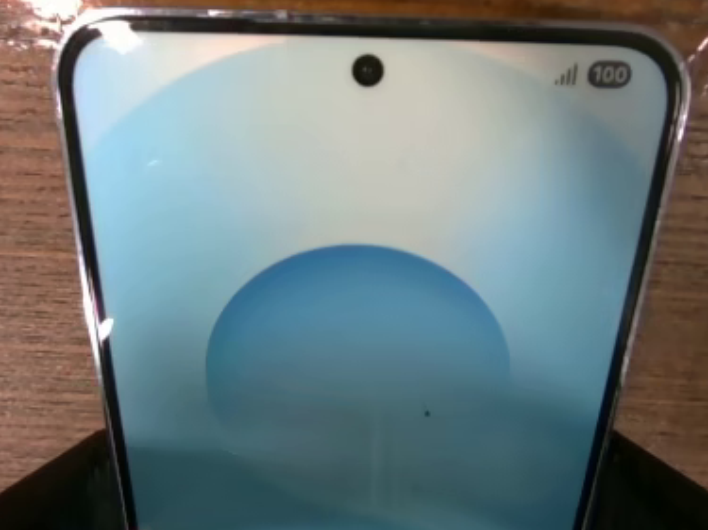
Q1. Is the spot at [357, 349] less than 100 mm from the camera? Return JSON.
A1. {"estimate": true}

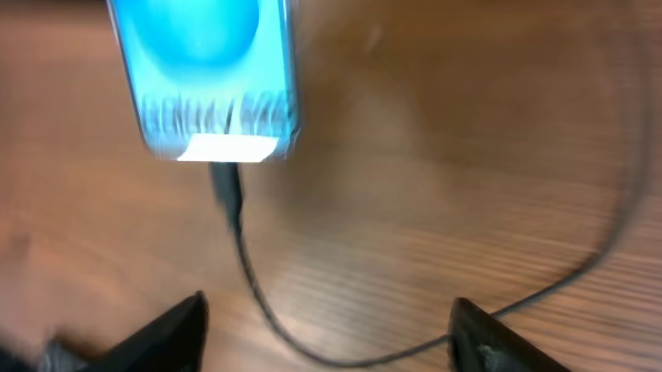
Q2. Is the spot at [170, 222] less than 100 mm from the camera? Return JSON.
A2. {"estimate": false}

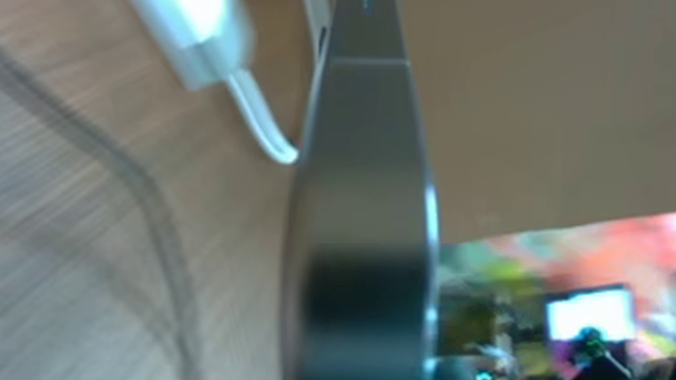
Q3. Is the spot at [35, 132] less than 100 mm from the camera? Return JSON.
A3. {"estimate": false}

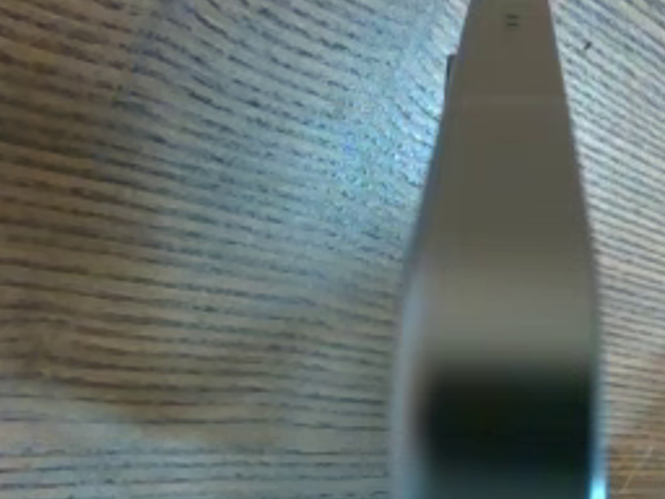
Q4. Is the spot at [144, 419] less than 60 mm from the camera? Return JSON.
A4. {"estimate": false}

